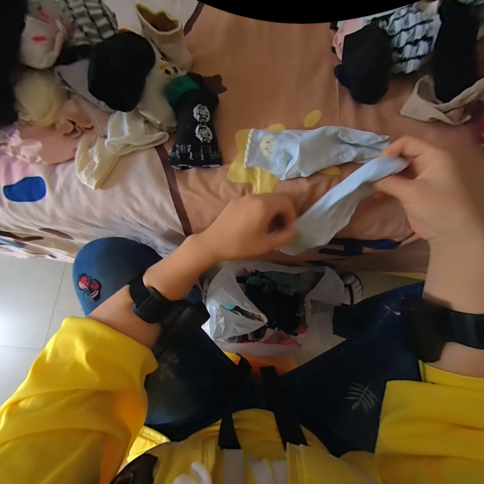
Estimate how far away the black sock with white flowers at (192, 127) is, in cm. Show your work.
Edges: (193, 72), (199, 167)
Real size ≈ 13.8 cm
Size in the image = √((199 - 193)² + (167 - 72)²) = 95 px
Focal length ≈ 210 px
Depth = focal length × real size / size in the image = 210 × 13.8 / 95 = 30.5 cm
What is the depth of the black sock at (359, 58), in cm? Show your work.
Edges: (371, 22), (371, 104)
Real size ≈ 12.7 cm
Size in the image = 104 - 22 = 82 px
Depth = focal length × real size / size in the image = 210 × 12.7 / 82 = 32.5 cm
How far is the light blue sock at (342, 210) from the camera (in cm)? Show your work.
Edges: (287, 254), (391, 156)
Real size ≈ 19.5 cm
Size in the image = √((391 - 287)² + (254 - 156)²) = 143 px
Depth = focal length × real size / size in the image = 210 × 19.5 / 143 = 28.6 cm
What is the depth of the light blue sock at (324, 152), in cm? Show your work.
Edges: (244, 151), (389, 144)
Real size ≈ 20.1 cm
Size in the image = √((389 - 244)² + (151 - 144)²) = 145 px
Depth = focal length × real size / size in the image = 210 × 20.1 / 145 = 29.1 cm
